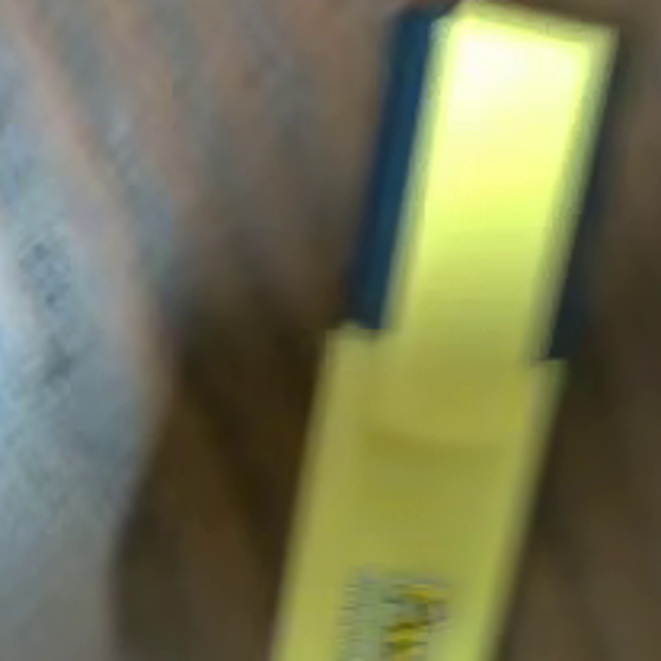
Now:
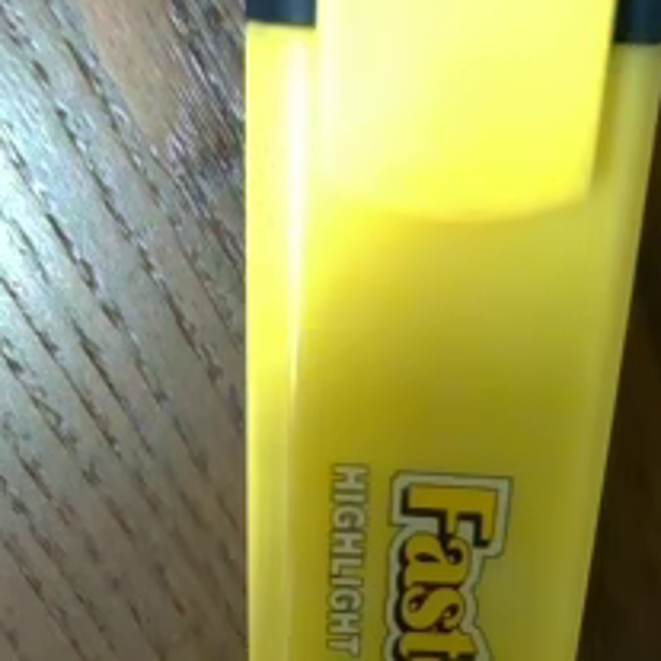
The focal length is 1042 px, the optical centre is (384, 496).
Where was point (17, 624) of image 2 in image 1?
out of view
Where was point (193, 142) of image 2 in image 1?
[46, 361]
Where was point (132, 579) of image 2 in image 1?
[4, 644]
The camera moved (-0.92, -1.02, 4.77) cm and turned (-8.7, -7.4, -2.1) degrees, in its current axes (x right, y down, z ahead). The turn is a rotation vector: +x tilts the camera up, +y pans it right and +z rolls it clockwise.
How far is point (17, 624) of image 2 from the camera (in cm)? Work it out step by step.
Match in image 1: out of view, so can't triangulate
Depth ≈ 9.2 cm
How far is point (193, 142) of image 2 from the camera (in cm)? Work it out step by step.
Match in image 1: (46, 361)
Lens distortion: small
Corrected for the turn = (46, 361) rotated by (8.7, 7.4, 2.1) degrees = (189, 193)
Parallax in y = 193 − 142 = 51 px
Pixels from centre = 193 − 496 = -303 px
Depth = (focal length × move down − pixels from centre × move ahead) ÷ parallax = (1042 × (-1.02) − (-303) × 4.77) ÷ 51 = (-1062.84 − (-1445.31)) ÷ 51 = 382.47 ÷ 51 = 7.5 cm
